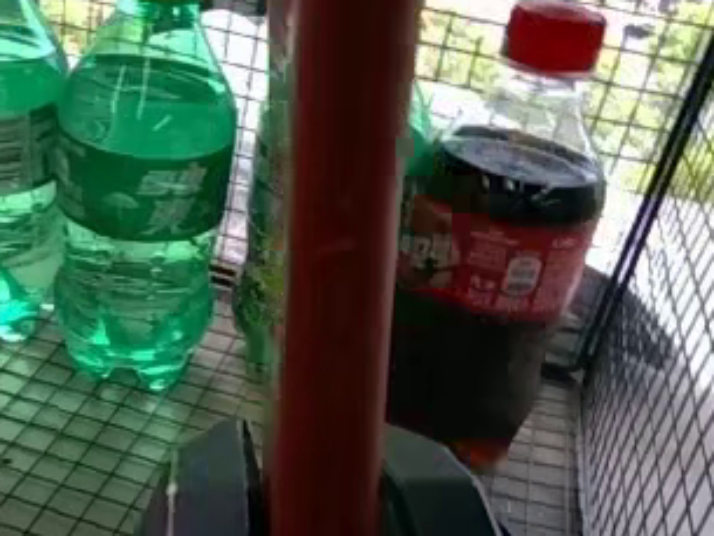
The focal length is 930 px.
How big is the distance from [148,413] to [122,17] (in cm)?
13.0

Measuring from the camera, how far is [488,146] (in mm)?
294

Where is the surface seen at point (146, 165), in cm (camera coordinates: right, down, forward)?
(-6.5, -3.2, 28.4)

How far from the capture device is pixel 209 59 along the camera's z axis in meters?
0.298

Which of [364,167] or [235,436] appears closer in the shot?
[364,167]

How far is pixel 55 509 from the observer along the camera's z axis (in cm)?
26.1

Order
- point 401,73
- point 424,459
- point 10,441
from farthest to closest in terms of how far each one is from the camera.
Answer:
1. point 10,441
2. point 424,459
3. point 401,73

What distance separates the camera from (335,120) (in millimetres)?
57

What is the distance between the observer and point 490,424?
30.4 cm

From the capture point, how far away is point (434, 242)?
0.946 feet

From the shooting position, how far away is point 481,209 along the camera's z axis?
28.0 centimetres

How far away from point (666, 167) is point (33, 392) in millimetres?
238

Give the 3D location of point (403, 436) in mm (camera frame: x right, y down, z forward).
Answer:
(4, 15, 83)

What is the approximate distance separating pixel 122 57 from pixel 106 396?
115mm

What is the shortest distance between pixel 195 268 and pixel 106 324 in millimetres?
36

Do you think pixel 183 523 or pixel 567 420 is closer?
pixel 183 523

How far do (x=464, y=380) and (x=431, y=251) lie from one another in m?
0.042

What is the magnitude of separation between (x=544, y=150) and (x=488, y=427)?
87mm

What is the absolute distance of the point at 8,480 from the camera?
0.875 feet

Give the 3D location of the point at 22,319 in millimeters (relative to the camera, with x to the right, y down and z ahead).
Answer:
(-122, 18, 328)

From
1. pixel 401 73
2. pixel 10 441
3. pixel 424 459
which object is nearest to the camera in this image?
pixel 401 73

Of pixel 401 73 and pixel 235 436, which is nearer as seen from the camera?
pixel 401 73

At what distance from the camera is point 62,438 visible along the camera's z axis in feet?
0.954
